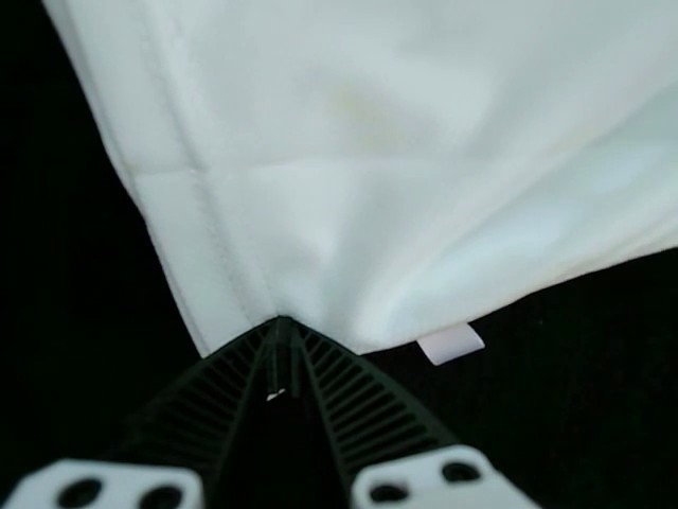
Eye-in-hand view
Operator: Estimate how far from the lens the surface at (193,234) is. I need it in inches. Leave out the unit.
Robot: 5.4
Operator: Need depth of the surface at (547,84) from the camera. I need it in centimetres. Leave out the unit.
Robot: 13.9
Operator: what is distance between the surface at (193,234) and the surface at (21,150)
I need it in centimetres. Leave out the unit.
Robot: 4.9
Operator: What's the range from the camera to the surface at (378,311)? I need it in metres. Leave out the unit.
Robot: 0.142
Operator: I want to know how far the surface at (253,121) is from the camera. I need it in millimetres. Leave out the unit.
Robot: 132
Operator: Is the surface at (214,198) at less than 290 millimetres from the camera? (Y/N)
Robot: Y
